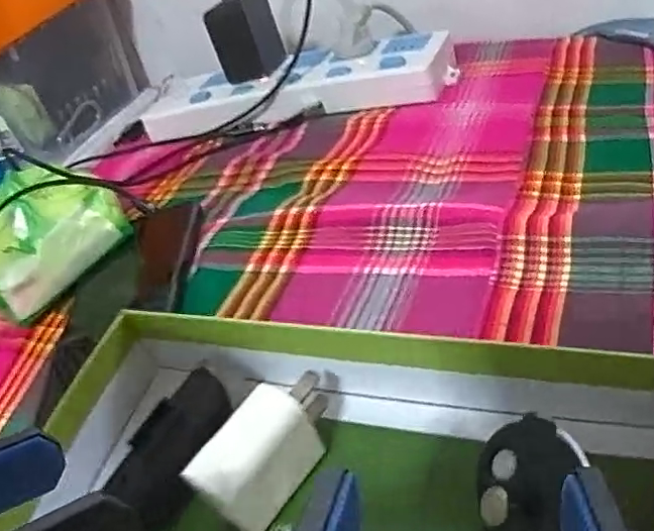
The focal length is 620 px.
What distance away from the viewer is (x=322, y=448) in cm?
20.4

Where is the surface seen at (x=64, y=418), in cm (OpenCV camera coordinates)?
(-10.3, 5.5, 21.9)

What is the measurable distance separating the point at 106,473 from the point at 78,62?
0.497 meters

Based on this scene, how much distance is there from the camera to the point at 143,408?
0.252m

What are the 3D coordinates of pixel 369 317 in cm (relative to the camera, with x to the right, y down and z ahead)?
(1.8, 2.2, 26.2)

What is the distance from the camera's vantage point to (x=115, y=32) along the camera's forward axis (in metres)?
0.632

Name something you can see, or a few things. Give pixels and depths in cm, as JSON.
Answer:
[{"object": "white USB charger", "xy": [257, 459], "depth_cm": 18.1}, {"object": "shallow green-rimmed box", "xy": [400, 353], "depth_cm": 19.6}, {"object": "black adapter", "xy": [171, 437], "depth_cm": 20.6}, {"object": "black plug", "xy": [242, 38], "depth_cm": 45.3}]

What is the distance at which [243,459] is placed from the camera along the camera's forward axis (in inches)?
7.06

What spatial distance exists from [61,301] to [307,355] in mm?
222

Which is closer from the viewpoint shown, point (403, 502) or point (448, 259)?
point (403, 502)

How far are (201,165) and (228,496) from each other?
1.030ft

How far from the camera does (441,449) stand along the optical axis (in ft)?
0.636

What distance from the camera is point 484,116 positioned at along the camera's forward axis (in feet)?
1.224

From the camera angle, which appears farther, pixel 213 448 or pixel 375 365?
pixel 375 365

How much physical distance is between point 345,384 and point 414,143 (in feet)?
0.645

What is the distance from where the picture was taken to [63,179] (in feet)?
1.267

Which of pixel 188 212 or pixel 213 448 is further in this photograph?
pixel 188 212

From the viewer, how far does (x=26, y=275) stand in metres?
0.332
